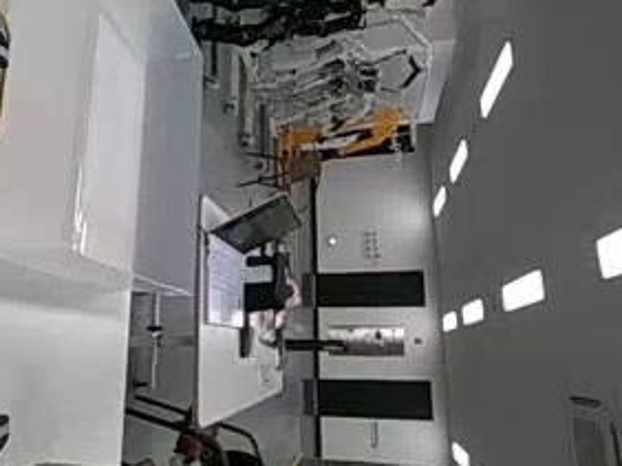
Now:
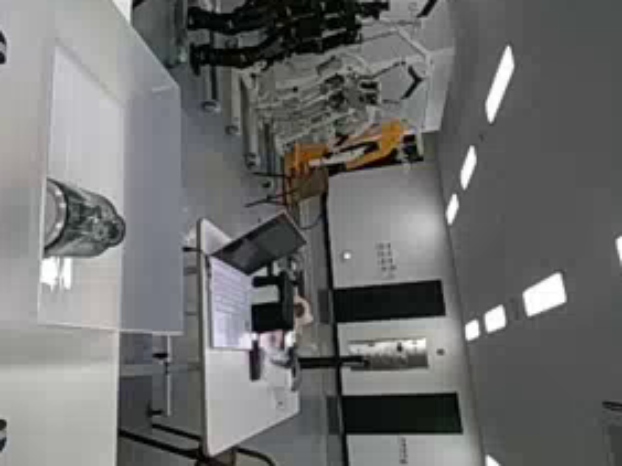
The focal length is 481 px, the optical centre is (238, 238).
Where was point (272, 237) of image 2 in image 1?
[269, 218]
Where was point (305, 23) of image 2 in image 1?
[309, 4]
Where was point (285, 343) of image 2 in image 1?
[275, 323]
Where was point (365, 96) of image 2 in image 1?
[363, 82]
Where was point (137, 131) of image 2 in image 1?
[157, 102]
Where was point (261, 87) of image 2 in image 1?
[259, 67]
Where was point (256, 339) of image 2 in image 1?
[248, 317]
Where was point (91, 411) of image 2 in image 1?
[103, 376]
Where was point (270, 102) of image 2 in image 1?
[267, 83]
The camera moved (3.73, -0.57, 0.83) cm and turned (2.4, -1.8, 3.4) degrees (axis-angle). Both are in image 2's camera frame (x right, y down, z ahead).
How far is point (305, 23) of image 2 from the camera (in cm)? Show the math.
Match in image 1: (309, 4)
Lens distortion: small
Corrected for the turn = (309, 4) rotated by (-2.4, 1.8, -3.4) degrees = (310, 23)
Parallax in x = 310 - 305 = 5 px, too small to triangulate
Depth by eye ≈ 309.2 cm
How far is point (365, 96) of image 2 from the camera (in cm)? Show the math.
Match in image 1: (363, 82)
Lens distortion: small
Corrected for the turn = (363, 82) rotated by (-2.4, 1.8, -3.4) degrees = (369, 95)
Parallax in x = 369 - 365 = 4 px, too small to triangulate
Depth by eye ≈ 412.7 cm
